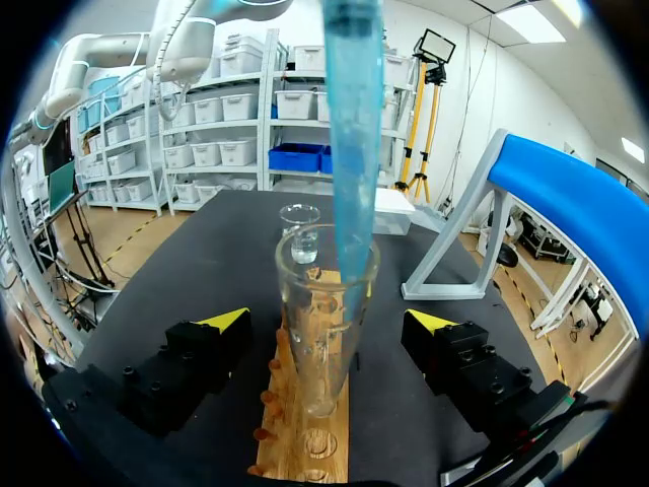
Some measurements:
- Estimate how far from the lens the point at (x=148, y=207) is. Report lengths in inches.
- 74.8 inches
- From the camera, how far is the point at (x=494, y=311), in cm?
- 27.5 centimetres
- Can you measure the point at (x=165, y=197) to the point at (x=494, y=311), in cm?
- 294.7 centimetres
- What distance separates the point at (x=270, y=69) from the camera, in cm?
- 125.1 centimetres
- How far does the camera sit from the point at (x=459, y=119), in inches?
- 70.5 inches
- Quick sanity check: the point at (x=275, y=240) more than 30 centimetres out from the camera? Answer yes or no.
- yes
